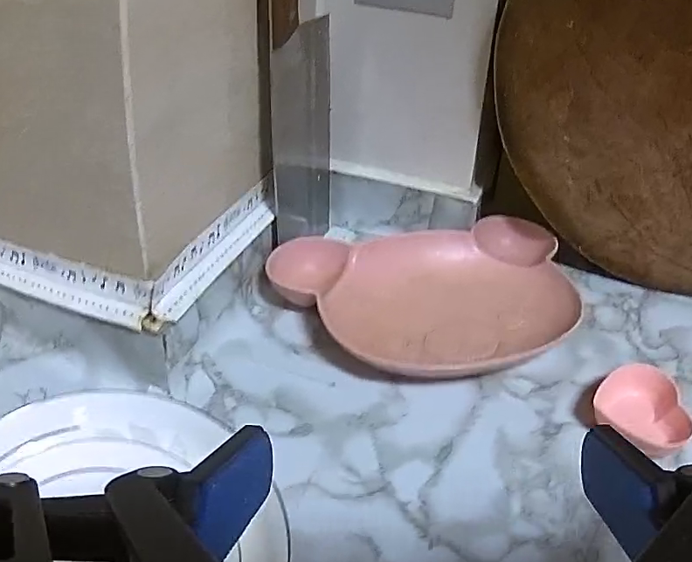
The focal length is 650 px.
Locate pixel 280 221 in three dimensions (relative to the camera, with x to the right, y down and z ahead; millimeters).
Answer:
(-49, -45, 490)

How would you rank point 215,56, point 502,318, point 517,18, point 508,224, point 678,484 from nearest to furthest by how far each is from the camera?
1. point 678,484
2. point 215,56
3. point 517,18
4. point 502,318
5. point 508,224

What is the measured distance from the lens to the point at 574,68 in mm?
436

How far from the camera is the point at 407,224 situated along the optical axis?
56.3 centimetres

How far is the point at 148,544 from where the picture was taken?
78 millimetres

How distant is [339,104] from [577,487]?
35.5 centimetres

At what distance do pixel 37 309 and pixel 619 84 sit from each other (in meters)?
0.44

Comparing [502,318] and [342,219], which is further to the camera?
[342,219]

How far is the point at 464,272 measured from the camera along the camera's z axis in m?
0.52

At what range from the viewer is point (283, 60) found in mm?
434

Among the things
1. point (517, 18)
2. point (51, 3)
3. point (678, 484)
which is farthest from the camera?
point (517, 18)

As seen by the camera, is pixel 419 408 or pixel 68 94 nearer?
pixel 68 94

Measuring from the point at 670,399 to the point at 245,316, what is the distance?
0.999 ft

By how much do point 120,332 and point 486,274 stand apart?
28.4 centimetres

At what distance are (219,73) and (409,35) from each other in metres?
0.17

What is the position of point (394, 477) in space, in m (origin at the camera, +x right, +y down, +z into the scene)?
(0.026, 0.112, 0.360)

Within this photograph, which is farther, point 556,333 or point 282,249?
point 282,249

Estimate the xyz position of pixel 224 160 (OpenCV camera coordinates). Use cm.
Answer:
(-8.2, -8.0, 42.9)

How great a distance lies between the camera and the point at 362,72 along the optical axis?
0.51 meters

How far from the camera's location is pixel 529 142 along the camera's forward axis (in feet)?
1.58

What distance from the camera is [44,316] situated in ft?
1.35

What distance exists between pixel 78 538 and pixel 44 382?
358 mm

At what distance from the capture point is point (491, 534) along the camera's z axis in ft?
1.08
